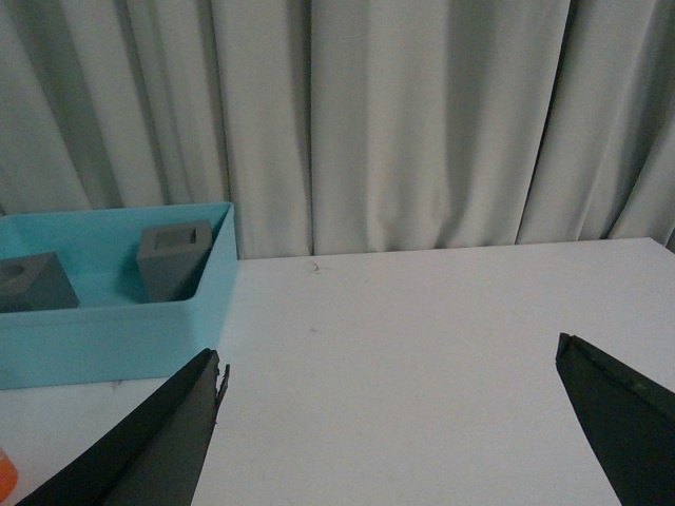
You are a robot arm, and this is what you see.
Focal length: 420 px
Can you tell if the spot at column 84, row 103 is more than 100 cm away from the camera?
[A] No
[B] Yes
[A] No
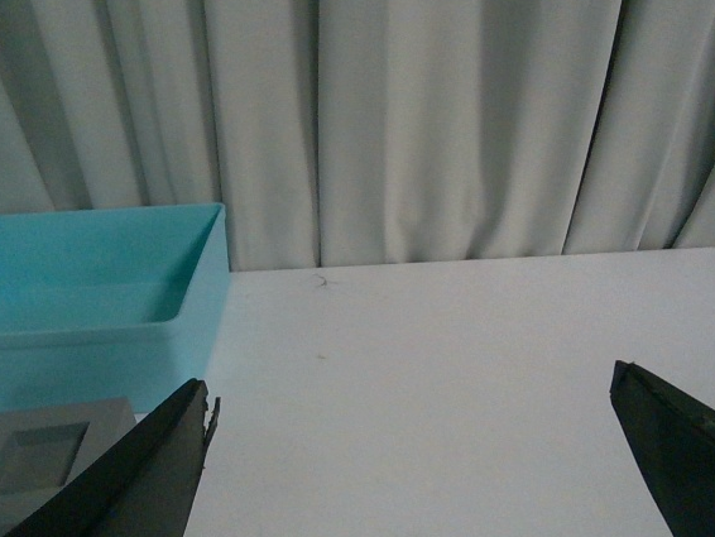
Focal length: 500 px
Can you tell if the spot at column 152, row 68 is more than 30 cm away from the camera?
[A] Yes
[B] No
[A] Yes
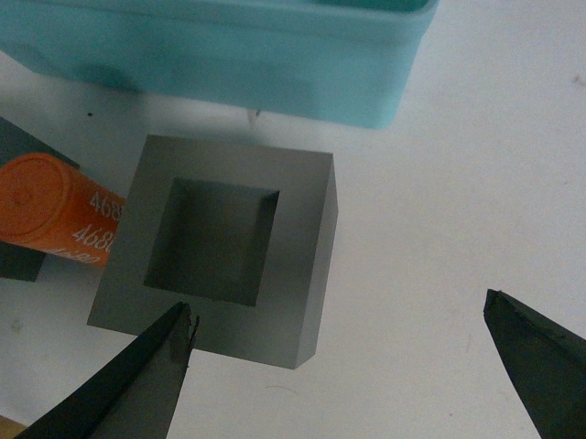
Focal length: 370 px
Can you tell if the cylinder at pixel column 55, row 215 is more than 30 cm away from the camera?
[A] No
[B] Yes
[A] No
